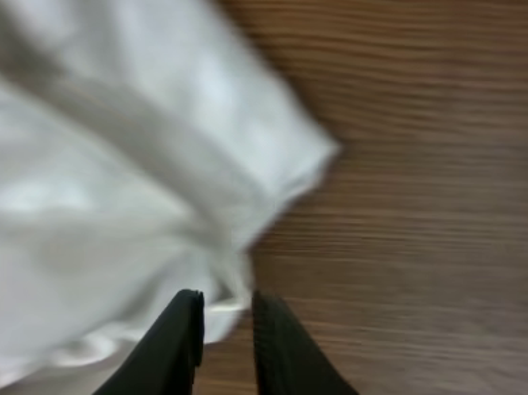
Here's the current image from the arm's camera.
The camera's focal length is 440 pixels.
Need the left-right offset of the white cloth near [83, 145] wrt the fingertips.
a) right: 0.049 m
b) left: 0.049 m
b
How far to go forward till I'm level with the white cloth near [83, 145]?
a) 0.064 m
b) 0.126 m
a
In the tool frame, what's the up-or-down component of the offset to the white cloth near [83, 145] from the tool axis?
up: 0.011 m
